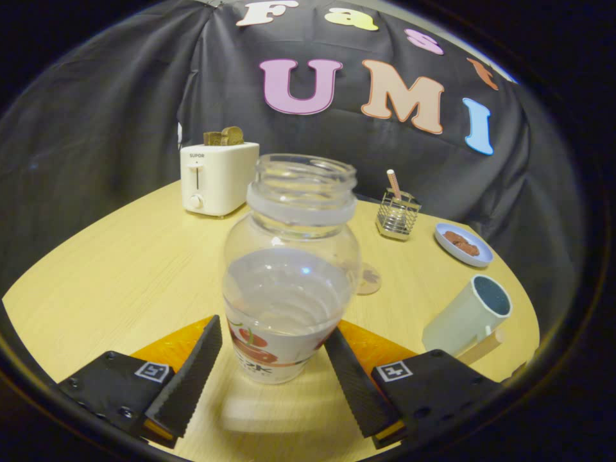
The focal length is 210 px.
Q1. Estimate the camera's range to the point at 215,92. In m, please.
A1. Around 0.572 m.

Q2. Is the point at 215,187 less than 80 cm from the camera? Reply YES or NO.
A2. YES.

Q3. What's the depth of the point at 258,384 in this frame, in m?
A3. Around 0.124 m.

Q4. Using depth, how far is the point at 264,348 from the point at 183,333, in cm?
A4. Around 5.3 cm.

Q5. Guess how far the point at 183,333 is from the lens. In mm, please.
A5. Around 94 mm.

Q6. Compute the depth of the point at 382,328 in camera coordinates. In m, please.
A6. Around 0.206 m.

